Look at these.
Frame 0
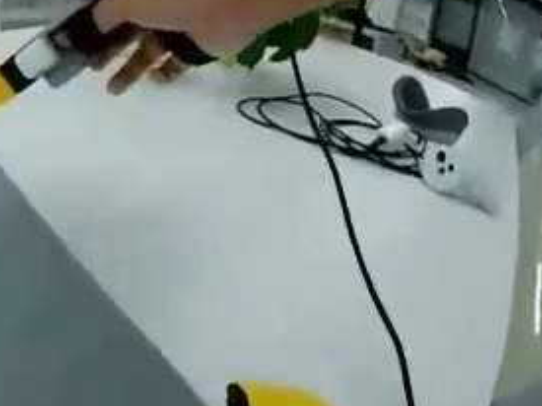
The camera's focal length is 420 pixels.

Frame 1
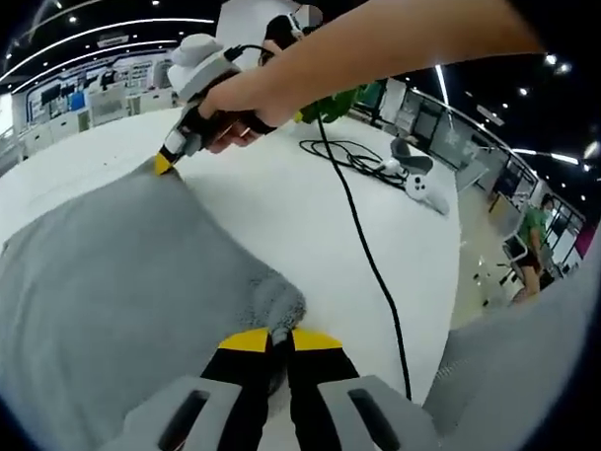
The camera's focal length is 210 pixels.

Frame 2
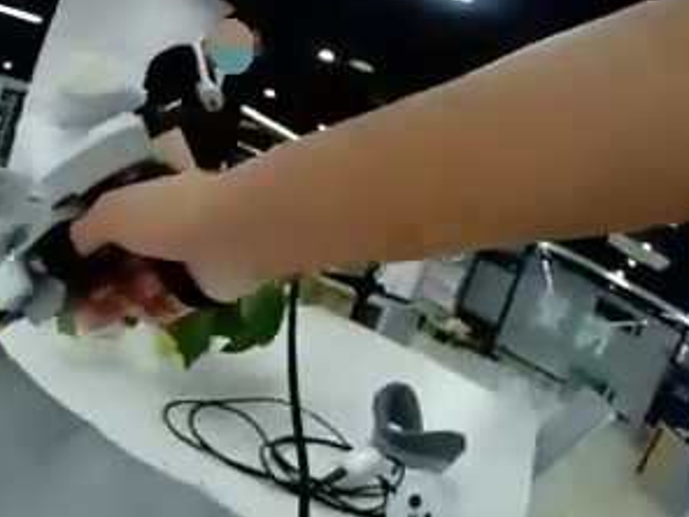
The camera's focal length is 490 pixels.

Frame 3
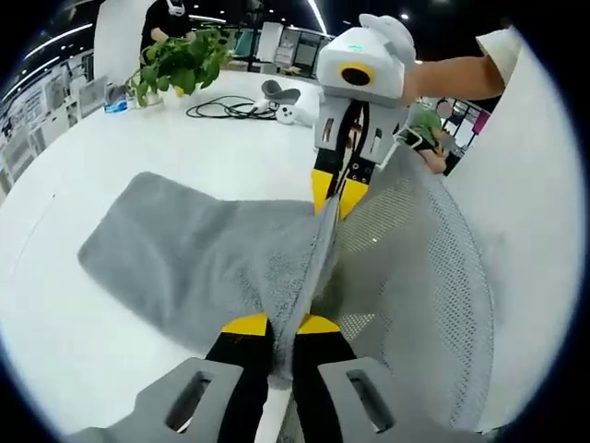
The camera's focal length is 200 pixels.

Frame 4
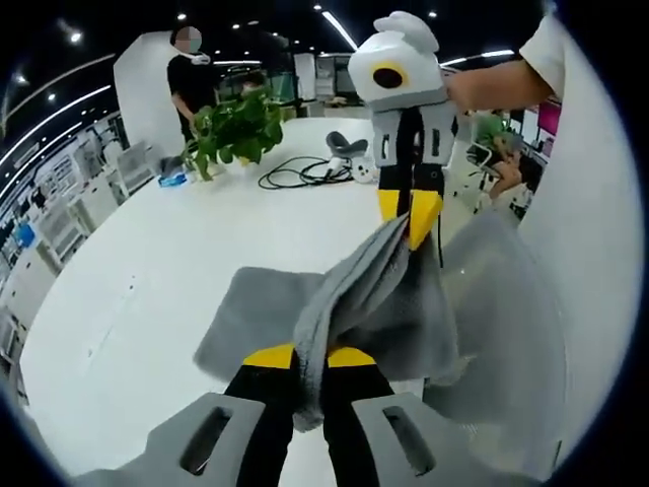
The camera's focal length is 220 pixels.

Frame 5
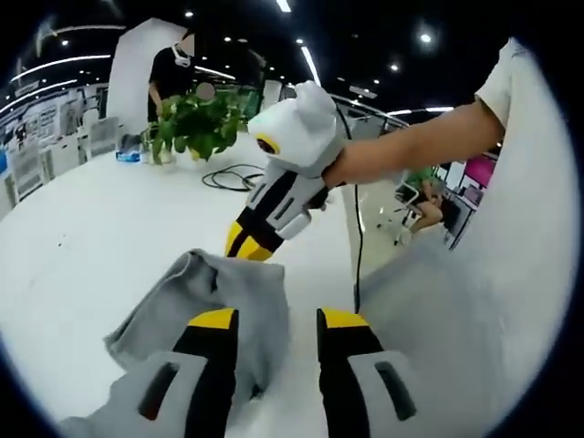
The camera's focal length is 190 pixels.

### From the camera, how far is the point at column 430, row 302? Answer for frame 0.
approx. 35.1 centimeters

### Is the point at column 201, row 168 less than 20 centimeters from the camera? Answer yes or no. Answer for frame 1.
no

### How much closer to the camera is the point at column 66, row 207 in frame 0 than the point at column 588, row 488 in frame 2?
344.2 centimeters

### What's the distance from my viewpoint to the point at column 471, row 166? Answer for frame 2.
approx. 18.5 centimeters

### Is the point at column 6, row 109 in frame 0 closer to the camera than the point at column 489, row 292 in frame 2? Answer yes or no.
yes

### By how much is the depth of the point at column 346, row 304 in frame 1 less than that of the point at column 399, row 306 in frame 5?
5.5 centimeters

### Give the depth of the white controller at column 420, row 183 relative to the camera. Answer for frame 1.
approx. 43.4 centimeters

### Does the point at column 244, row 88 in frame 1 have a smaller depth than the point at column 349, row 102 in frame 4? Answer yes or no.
yes

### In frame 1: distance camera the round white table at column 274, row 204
approx. 28.3 centimeters

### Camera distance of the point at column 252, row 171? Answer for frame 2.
approx. 21.4 centimeters

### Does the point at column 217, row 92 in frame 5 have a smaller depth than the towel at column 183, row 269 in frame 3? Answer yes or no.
no

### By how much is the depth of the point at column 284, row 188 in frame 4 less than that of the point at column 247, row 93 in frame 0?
10.4 centimeters

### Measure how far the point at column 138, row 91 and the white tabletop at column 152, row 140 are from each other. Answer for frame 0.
approx. 18.7 centimeters

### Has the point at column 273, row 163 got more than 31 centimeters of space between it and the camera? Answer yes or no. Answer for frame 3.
yes

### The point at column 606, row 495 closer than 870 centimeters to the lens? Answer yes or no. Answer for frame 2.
yes

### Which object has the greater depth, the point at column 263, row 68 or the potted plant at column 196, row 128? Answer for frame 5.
the point at column 263, row 68

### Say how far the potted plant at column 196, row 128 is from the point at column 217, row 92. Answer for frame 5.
approx. 15.7 centimeters

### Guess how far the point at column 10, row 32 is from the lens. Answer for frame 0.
approx. 85.6 centimeters

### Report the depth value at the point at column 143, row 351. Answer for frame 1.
approx. 9.0 centimeters

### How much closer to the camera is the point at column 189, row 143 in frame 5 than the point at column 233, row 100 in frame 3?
11.3 centimeters

